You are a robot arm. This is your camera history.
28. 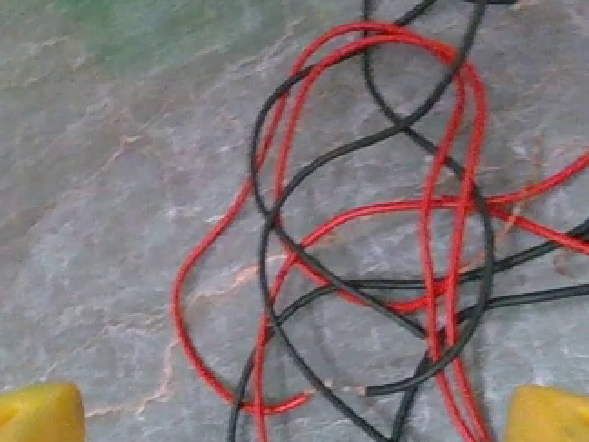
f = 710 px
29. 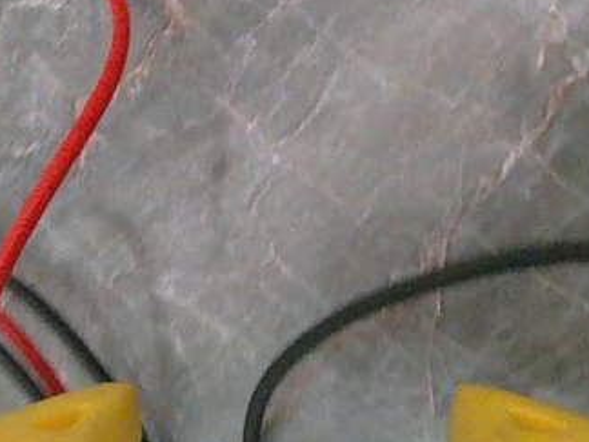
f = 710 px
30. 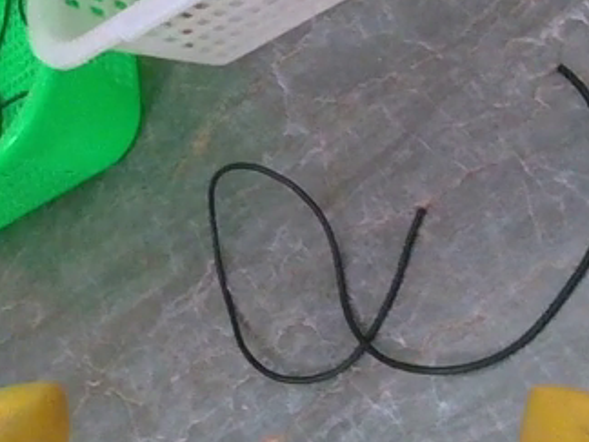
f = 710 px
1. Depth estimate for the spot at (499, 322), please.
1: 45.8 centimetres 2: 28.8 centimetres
2: 28.8 centimetres
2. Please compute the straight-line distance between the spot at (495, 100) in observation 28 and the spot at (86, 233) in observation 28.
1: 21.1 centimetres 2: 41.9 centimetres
1: 21.1 centimetres
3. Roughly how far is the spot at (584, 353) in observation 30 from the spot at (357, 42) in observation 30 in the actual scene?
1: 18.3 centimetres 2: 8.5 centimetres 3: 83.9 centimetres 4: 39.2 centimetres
1: 18.3 centimetres
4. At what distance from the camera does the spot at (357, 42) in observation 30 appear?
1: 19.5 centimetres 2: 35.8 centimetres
2: 35.8 centimetres
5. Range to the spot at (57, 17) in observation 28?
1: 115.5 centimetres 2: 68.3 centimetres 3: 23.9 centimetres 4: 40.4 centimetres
4: 40.4 centimetres
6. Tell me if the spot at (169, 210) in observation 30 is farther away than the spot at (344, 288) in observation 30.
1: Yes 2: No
1: Yes
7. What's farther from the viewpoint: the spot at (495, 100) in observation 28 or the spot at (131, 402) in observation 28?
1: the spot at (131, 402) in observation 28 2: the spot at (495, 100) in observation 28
1: the spot at (131, 402) in observation 28
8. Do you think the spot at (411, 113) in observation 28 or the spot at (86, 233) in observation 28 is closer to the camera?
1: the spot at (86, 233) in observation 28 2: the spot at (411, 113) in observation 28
2: the spot at (411, 113) in observation 28
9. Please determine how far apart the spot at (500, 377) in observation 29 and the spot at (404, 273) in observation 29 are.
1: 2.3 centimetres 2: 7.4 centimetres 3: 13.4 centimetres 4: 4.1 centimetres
1: 2.3 centimetres
